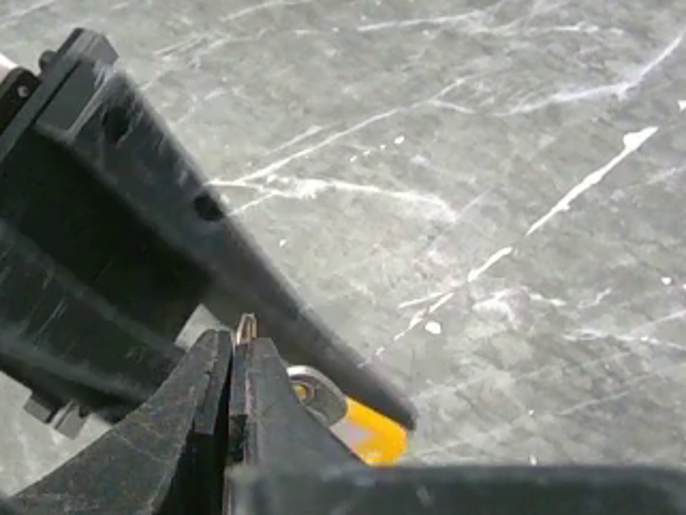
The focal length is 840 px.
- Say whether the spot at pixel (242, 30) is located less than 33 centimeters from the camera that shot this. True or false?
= false
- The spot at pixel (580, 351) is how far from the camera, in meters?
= 0.438
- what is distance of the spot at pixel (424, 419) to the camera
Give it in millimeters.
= 434
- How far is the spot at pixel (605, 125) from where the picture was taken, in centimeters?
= 50.3
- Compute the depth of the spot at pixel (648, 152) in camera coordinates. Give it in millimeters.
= 489
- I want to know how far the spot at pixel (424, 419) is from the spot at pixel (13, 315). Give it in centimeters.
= 28.6
